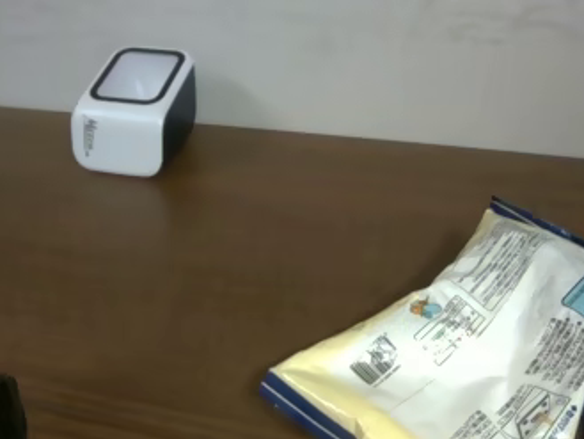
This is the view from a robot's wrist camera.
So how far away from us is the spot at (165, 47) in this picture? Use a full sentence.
The z-distance from the camera to the spot at (165, 47) is 619 mm.
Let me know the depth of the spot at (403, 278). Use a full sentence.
From the lens, the spot at (403, 278) is about 413 mm away.
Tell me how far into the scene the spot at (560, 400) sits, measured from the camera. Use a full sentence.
From the viewpoint of this photo, the spot at (560, 400) is 271 mm away.
